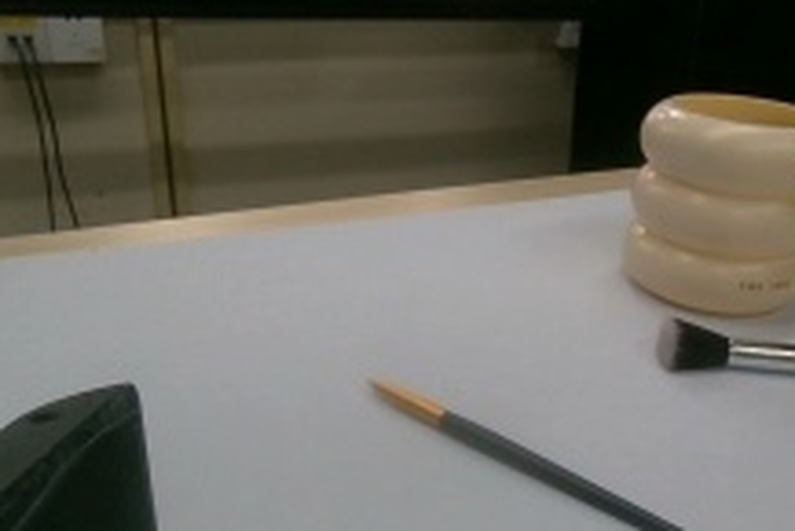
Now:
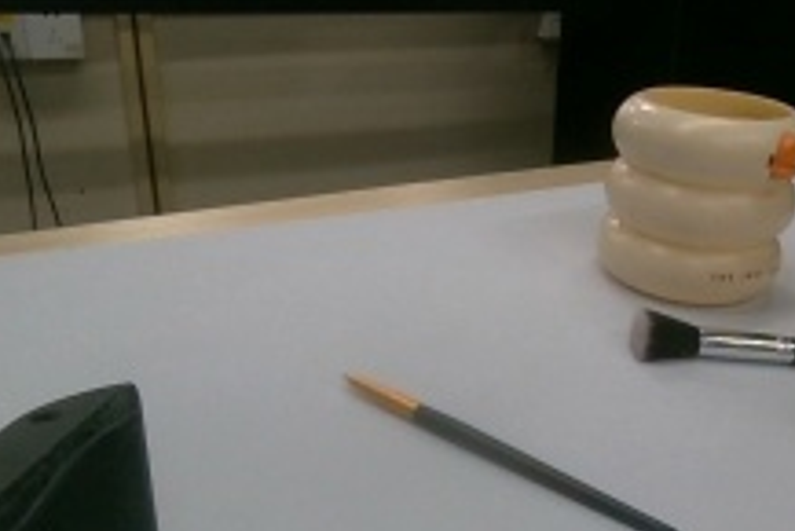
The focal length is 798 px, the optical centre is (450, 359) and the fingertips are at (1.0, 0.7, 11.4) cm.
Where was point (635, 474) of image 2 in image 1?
[665, 485]
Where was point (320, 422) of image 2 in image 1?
[341, 428]
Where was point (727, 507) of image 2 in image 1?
[759, 519]
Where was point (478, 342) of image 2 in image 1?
[503, 349]
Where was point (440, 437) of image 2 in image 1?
[466, 445]
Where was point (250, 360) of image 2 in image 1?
[272, 364]
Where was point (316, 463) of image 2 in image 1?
[340, 469]
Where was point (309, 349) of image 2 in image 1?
[331, 354]
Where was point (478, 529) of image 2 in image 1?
out of view
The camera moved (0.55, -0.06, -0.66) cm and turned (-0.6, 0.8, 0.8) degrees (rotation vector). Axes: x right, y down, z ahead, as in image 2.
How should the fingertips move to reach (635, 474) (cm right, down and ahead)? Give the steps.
Same point in image 1: (665, 485)
Lens distortion: small
Corrected for the turn = (665, 485) rotated by (0.6, -0.8, -0.8) degrees = (654, 473)
Parallax in x = 654 − 635 = 19 px
Pixels from centre = 654 − 450 = 204 px
Depth = (focal length × move right − pixels from centre × move ahead) / parallax = (798 × 0.55 − 204 × (-0.66)) / 19 = (438.9 − (-134.64)) / 19 = 573.54 / 19 = 30.2 cm
Right of the camera = (x − centre x) × depth / focal length = (635 − 450) × 30.2 / 798 = 7.0 cm
Down from the camera = (y − centre y) × depth / focal length = (474 − 359) × 30.2 / 798 = 4.4 cm
From the fingertips = (right, down, depth) − fingertips = (7.0, 4.4, 30.2) − (1.0, 0.7, 11.4) = (6.0, 3.7, 18.8) cm
Would closing now pinch that exact spot? no
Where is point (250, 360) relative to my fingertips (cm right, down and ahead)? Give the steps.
Same point in image 1: (272, 364)
Lens distortion: small, but the point shifts too little to triangulate reliably
Depth by eye ≈ 35.3 cm
Right of the camera = (x − centre x) × depth / focal length = (250 − 450) × 35.3 / 798 = -8.8 cm
Down from the camera = (y − centre y) × depth / focal length = (360 − 359) × 35.3 / 798 = 0.0 cm
From the fingertips = (right, down, depth) − fingertips = (-8.8, 0.0, 35.3) − (1.0, 0.7, 11.4) = (-9.8, -0.7, 23.9) cm
Would closing now pinch that exact spot? no
